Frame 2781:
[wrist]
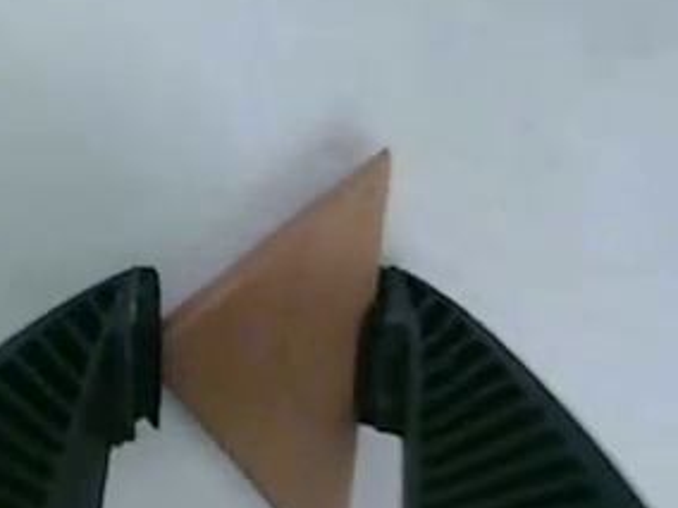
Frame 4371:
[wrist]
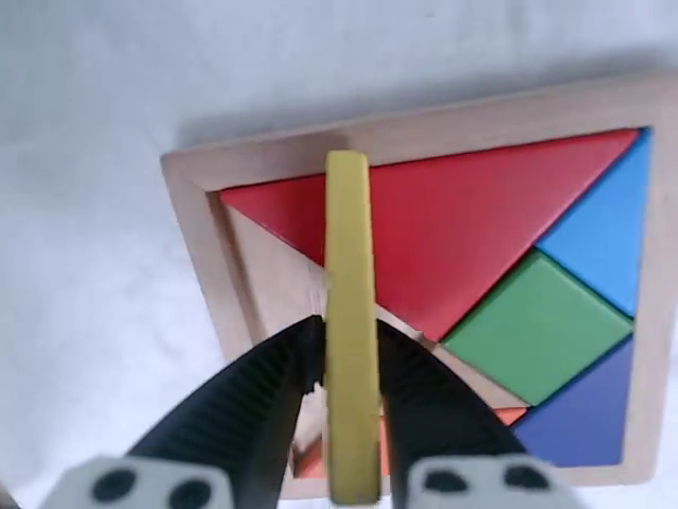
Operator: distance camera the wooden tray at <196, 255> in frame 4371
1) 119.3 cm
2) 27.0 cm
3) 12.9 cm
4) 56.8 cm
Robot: 3) 12.9 cm
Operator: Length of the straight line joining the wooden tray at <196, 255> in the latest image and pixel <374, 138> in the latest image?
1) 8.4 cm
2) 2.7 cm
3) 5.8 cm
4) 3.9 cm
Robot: 3) 5.8 cm
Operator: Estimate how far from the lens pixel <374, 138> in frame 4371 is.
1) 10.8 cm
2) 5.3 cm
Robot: 1) 10.8 cm
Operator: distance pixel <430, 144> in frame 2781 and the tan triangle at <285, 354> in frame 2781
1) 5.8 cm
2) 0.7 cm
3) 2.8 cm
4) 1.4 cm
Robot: 3) 2.8 cm
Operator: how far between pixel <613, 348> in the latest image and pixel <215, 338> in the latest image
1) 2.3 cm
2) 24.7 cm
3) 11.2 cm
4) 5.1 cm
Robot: 3) 11.2 cm
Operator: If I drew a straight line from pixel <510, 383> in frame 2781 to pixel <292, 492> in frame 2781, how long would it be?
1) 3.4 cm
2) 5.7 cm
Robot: 1) 3.4 cm
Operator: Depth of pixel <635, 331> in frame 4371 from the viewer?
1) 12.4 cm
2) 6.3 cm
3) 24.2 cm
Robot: 1) 12.4 cm
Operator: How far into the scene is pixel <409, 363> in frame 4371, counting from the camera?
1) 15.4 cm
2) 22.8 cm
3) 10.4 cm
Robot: 3) 10.4 cm
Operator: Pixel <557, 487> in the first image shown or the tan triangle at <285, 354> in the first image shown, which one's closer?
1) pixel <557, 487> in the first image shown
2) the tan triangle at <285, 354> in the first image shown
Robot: 1) pixel <557, 487> in the first image shown
